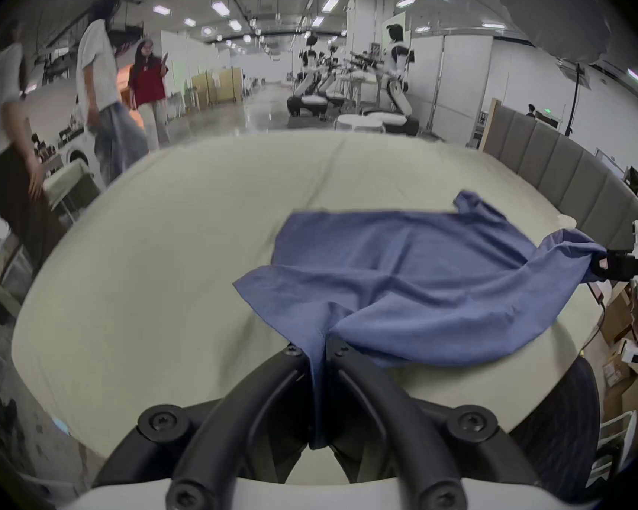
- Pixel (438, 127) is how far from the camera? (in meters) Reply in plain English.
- In camera coordinates, pixel (438, 127) has a depth of 2.547 meters.
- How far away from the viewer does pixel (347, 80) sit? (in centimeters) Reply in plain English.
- From where the picture was taken, pixel (347, 80) is about 300.4 centimeters away.
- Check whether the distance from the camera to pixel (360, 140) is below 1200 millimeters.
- Yes
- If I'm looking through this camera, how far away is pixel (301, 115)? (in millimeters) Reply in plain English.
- The distance from the camera to pixel (301, 115) is 3091 millimeters.
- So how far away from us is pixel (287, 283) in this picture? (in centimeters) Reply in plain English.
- In this image, the depth of pixel (287, 283) is roughly 25.4 centimeters.
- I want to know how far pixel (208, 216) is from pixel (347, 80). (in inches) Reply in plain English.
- Going straight from pixel (208, 216) to pixel (347, 80) covers 164.4 inches.
